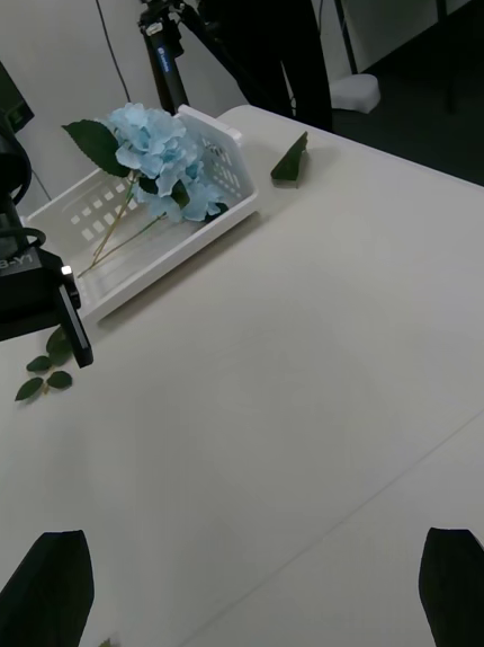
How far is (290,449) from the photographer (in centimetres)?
41.2

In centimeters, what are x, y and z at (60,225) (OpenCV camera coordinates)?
(-32.7, -17.6, 79.7)

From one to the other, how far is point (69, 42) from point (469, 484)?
217.7 cm

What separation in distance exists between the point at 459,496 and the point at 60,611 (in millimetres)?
316

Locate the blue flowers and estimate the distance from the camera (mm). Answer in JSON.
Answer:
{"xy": [161, 154], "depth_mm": 663}

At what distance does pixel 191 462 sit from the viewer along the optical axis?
0.447m

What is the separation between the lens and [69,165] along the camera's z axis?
2110 mm

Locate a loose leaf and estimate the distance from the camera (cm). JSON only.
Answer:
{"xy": [289, 159], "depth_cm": 70.1}

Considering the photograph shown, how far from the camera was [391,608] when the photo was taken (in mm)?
302

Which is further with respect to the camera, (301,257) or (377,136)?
(377,136)

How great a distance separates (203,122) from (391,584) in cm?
65.2

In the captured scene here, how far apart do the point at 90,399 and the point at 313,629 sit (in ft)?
1.248

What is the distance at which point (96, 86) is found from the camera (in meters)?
1.963

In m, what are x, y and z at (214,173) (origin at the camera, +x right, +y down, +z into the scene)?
(-0.047, -0.257, 0.757)

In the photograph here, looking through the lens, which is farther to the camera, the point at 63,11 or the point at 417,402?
the point at 63,11

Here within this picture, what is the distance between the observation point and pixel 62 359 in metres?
0.658

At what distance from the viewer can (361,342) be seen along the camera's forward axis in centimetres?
45.4

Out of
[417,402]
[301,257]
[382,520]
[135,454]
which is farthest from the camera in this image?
[301,257]

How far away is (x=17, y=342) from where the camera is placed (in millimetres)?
751
